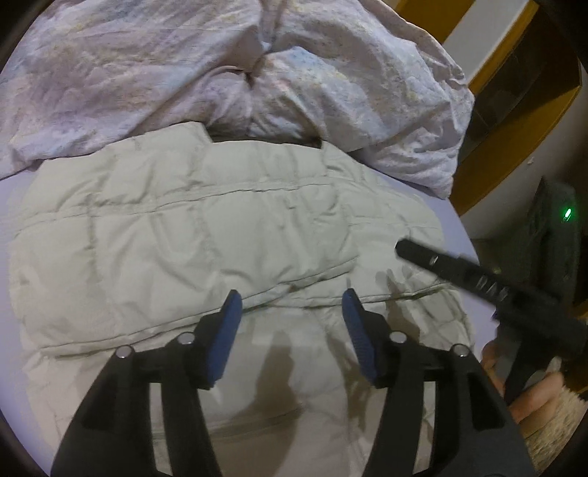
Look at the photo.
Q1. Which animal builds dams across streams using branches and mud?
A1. The beaver

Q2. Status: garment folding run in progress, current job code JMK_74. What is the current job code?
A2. JMK_74

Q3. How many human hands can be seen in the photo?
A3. One

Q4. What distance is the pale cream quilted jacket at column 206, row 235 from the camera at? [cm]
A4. Maybe 19.7 cm.

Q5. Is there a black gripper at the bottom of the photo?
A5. Yes, there is.

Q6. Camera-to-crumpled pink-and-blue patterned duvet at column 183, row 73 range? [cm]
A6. About 20.9 cm from the camera.

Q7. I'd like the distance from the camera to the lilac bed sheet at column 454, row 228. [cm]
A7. 44.7 cm.

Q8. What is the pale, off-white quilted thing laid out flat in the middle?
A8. It is a padded jacket.

